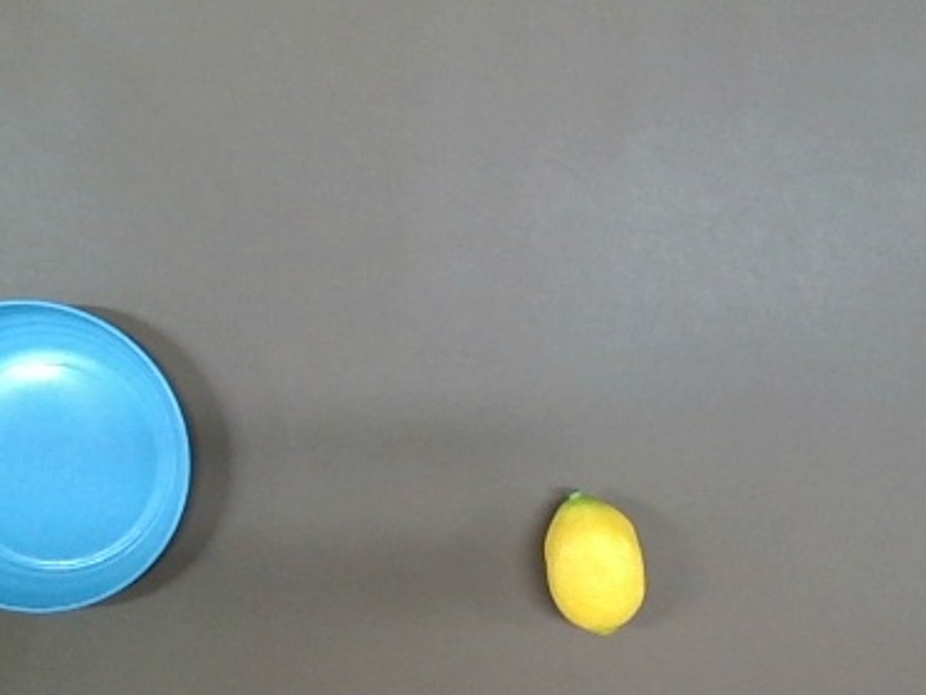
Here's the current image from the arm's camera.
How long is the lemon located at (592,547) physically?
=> 8.5 centimetres
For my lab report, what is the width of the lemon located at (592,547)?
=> 5.6 centimetres
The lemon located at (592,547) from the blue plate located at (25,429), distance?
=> 37.2 centimetres
